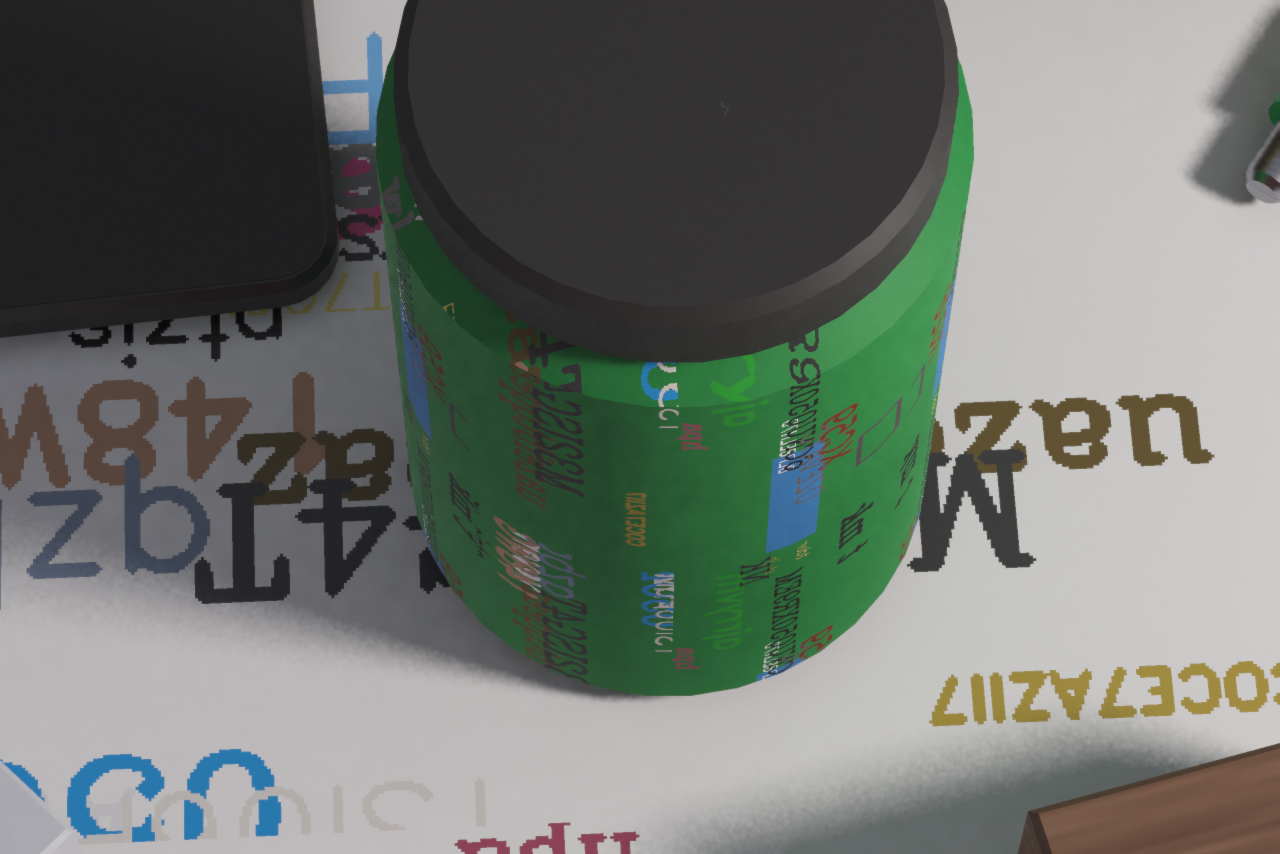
Looking at pixel [393, 28] and the jar at [671, 316], the camera sits closer to the jar at [671, 316].
Of pixel [804, 139] and pixel [4, 279], the one in front from the camera's view is pixel [804, 139].
Pixel [118, 219] sits seven hundred thirty-five millimetres from the camera.
The camera sees pixel [386, 387] at a depth of seven hundred thirty-two millimetres.
